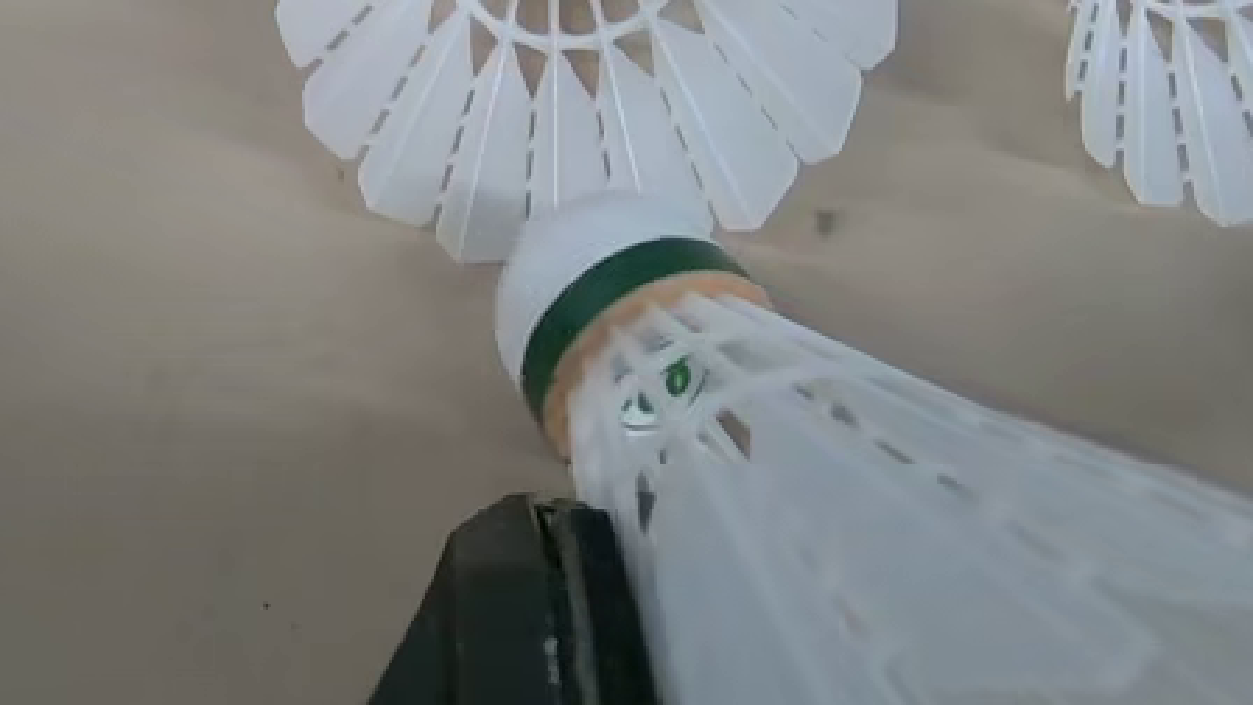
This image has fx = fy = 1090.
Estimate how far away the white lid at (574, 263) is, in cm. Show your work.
Physical span ~ 2.4 cm
Edge pixels: (495, 322), (661, 199)
Span in the image = sqrt((661 - 495)**2 + (322 - 199)**2) = 207 px
Depth = focal length * physical span / span in the image = 1090 * 2.4 / 207 = 12.6 cm
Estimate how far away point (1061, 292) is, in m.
0.130
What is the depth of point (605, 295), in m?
0.106
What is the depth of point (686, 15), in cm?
13.6
